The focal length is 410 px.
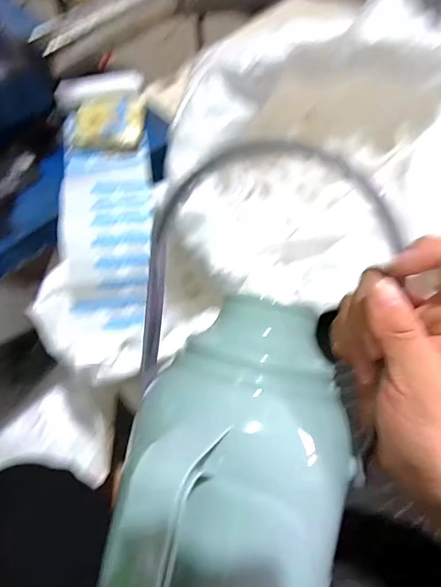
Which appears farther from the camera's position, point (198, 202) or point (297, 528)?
point (198, 202)

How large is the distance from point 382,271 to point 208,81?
0.346m

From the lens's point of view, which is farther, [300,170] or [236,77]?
[300,170]

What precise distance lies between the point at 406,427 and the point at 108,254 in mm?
394

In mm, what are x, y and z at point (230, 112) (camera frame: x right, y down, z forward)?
(11, -215, 481)

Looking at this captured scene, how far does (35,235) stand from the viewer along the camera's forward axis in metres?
0.563

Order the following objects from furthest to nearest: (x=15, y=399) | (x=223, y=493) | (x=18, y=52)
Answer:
(x=15, y=399) → (x=18, y=52) → (x=223, y=493)

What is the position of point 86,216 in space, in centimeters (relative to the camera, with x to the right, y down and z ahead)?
(-16.6, -9.5, 50.4)

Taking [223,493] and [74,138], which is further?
[74,138]

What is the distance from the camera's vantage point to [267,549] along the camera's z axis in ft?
0.678

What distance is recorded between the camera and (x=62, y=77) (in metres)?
0.606

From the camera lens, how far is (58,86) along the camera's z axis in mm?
603

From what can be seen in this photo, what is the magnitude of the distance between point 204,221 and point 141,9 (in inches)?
15.54

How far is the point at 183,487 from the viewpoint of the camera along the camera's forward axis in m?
0.174

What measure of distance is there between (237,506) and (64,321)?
0.412 m

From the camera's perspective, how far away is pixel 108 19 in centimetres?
60.4

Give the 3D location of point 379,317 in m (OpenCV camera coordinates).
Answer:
(0.084, 0.013, 0.213)

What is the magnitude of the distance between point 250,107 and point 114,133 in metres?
0.191

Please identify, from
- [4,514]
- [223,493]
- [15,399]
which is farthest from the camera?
[15,399]

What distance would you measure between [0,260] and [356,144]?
0.495 m

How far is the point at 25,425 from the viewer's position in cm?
83.0

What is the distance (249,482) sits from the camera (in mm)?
208

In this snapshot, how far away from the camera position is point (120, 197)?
52.5 cm
